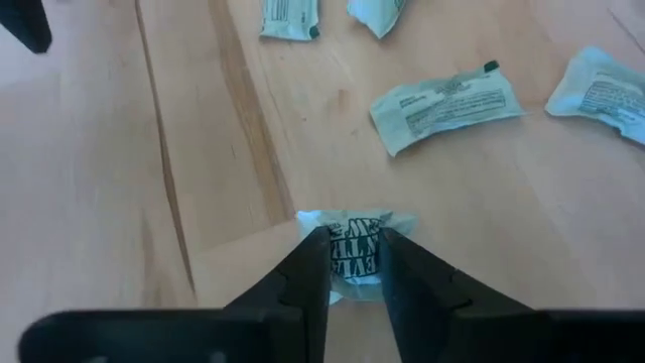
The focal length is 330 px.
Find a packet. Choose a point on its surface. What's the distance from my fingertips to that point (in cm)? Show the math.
Where the fingertips would meet: at (355, 241), depth ~ 11.0 cm
Packet: at (435, 106), depth ~ 12.9 cm
Ahead = object depth - fingertip depth = 12.9 - 11.0 = 1.9 cm
Right of the fingertips ~ 3.4 cm
Down from the fingertips ~ -5.0 cm
Total distance = sqrt(ahead**2 + right**2 + down**2) = sqrt(1.9**2 + 3.4**2 + (-5.0)**2) = 6.3 cm
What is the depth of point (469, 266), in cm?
11.4
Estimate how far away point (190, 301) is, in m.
0.115
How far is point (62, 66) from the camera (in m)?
0.155
